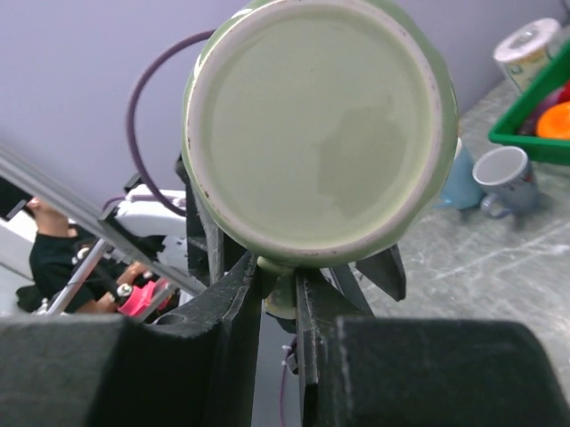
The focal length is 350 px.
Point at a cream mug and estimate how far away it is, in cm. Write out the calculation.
Pixel: (319, 141)
Endpoints: (183, 136), (456, 136)
Size in pixels = 456 - 183 = 273 px
Real size ≈ 7.1 cm
Distance = focal length × real size / size in pixels = 350 × 7.1 / 273 = 9.1 cm
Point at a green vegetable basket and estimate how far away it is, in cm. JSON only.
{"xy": [545, 150], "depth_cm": 50.3}
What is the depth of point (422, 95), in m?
0.086
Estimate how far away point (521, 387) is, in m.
0.030
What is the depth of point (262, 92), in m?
0.087
